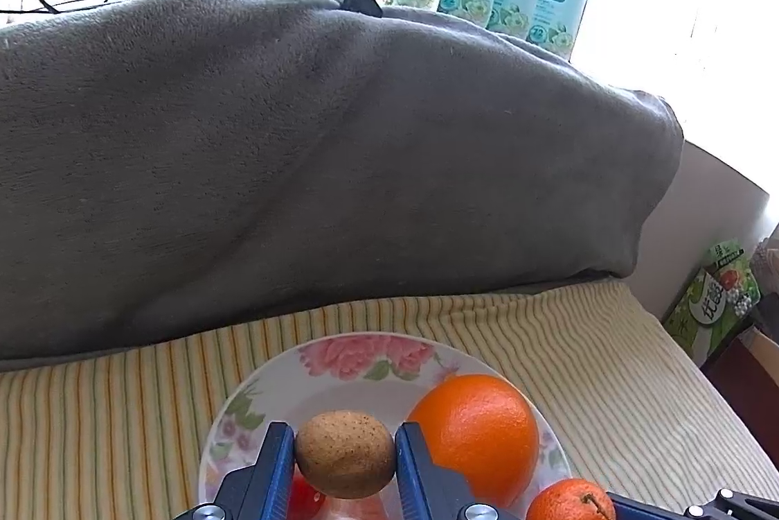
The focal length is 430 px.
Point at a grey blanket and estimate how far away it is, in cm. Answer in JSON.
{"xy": [215, 177], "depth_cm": 18.2}
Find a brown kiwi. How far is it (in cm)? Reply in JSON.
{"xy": [347, 454], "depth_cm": 11.1}
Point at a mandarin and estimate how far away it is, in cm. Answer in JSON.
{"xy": [570, 509], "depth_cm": 12.6}
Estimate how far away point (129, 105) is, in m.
0.139
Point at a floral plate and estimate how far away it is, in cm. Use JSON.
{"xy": [278, 374], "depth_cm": 21.2}
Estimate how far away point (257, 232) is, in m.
0.221
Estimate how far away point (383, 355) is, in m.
0.237
